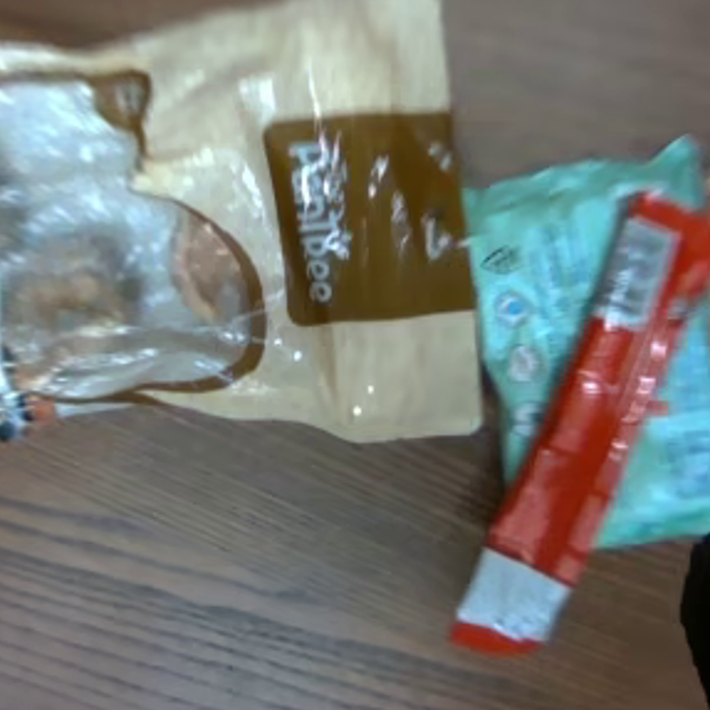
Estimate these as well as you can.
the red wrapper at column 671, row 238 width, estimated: 3cm
